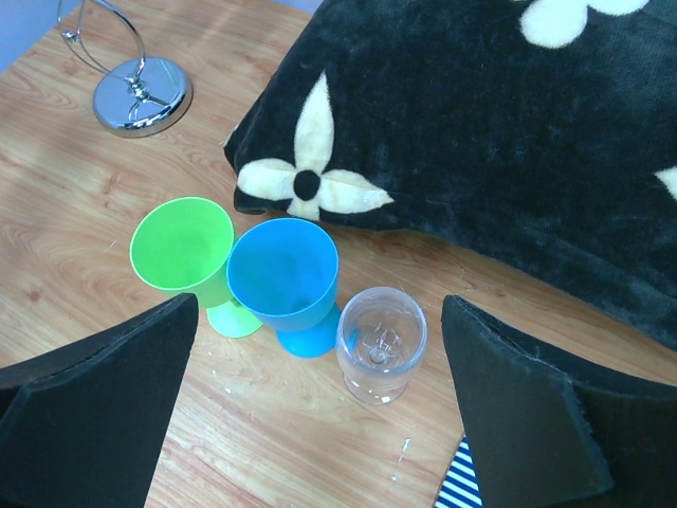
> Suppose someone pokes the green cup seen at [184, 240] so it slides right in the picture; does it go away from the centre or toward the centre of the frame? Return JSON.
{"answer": "toward the centre"}
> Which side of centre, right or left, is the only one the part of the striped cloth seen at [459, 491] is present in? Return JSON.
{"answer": "right"}
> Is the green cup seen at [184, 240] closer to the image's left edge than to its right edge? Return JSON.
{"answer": "yes"}
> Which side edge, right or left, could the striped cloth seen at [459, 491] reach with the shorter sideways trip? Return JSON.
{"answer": "right"}
